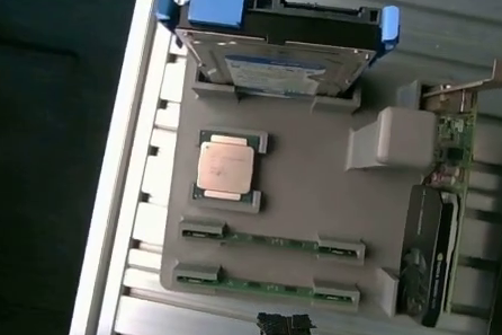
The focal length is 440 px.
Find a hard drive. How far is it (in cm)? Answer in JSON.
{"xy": [262, 45], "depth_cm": 22.7}
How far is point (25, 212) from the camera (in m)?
1.244
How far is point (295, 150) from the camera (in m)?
0.364
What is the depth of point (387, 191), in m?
0.361
